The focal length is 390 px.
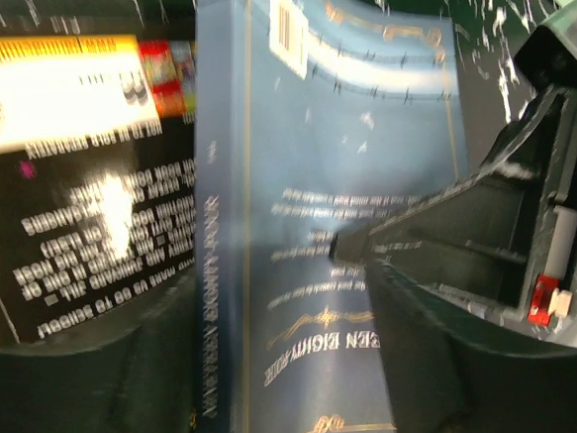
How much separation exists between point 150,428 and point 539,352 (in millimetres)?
79

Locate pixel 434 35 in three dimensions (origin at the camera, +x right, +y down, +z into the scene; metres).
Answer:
(0.094, -0.116, 0.244)

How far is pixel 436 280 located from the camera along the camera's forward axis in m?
0.168

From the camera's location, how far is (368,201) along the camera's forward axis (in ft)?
0.680

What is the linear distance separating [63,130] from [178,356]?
0.077 metres

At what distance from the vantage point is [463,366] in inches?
2.72

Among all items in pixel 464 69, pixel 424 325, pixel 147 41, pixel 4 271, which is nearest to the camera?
pixel 424 325

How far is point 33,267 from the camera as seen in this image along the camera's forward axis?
0.116 metres

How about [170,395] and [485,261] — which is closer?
[170,395]

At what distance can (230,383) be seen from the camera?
0.111 metres

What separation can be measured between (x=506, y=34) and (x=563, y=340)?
11.50 inches

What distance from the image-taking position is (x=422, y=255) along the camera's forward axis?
0.171 meters

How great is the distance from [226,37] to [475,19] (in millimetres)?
230

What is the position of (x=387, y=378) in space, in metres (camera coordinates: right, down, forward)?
(0.032, 0.053, 0.125)

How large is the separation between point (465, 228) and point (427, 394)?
0.100 metres

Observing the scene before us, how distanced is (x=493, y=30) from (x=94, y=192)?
29.1 centimetres

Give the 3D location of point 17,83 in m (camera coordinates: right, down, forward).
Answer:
(-0.079, -0.039, 0.114)

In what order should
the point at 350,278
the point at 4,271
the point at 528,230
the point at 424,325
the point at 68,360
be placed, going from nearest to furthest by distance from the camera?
the point at 68,360 → the point at 424,325 → the point at 4,271 → the point at 528,230 → the point at 350,278

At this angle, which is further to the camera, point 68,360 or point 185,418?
point 185,418

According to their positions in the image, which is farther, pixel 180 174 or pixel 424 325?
pixel 180 174

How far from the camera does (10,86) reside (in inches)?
4.44

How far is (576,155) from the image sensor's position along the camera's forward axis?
153mm

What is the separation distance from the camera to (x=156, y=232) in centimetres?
13.6
